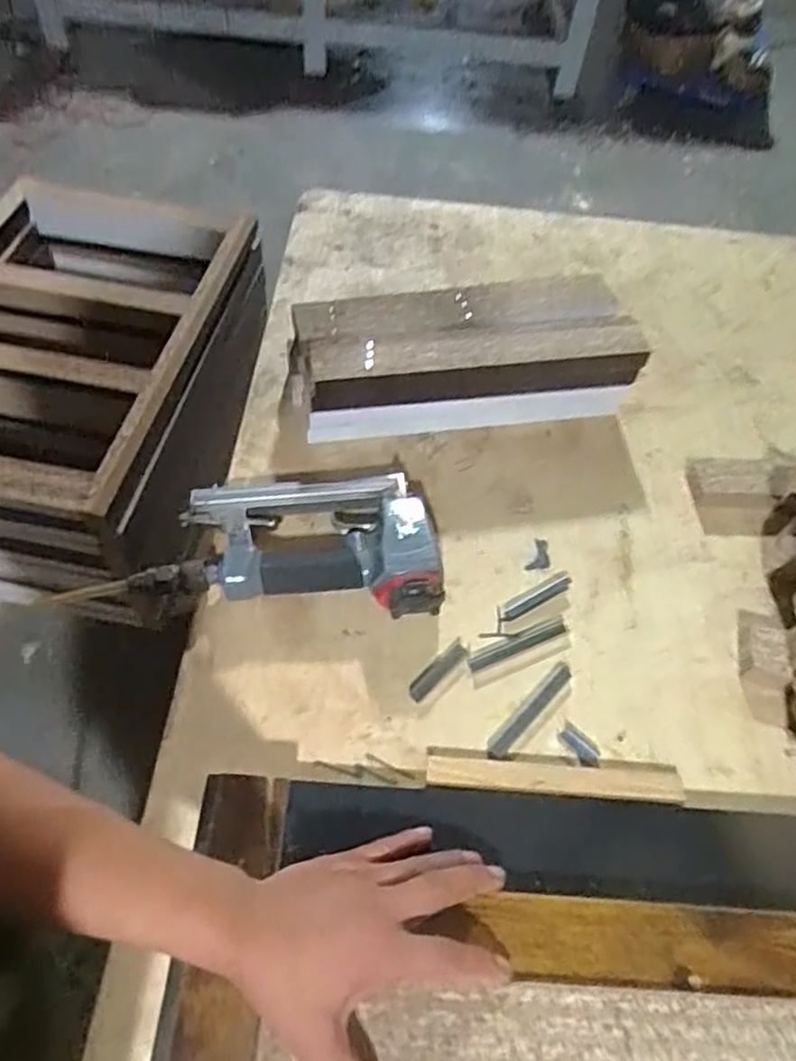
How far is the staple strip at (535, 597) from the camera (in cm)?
56.8
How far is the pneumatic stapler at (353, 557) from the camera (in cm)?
55.2
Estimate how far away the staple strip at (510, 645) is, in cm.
54.5
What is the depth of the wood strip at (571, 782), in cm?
48.2
